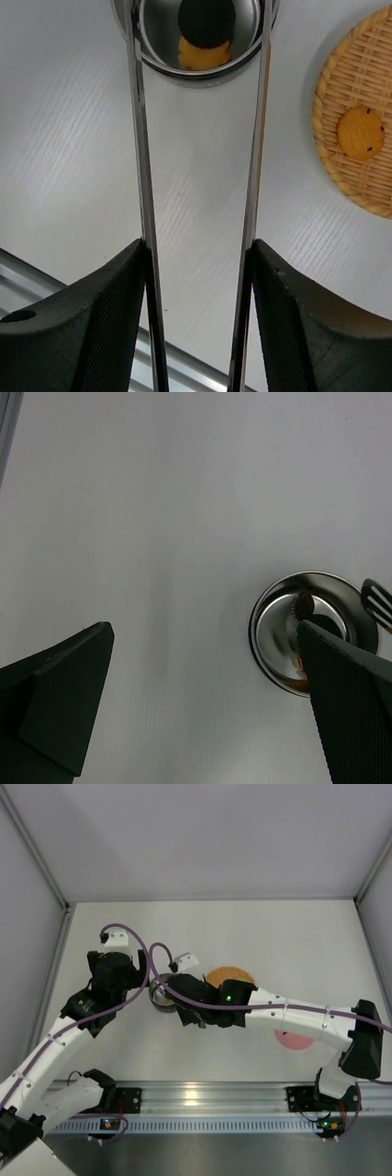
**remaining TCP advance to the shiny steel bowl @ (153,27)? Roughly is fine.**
22 cm

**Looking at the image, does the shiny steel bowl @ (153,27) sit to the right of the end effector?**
No

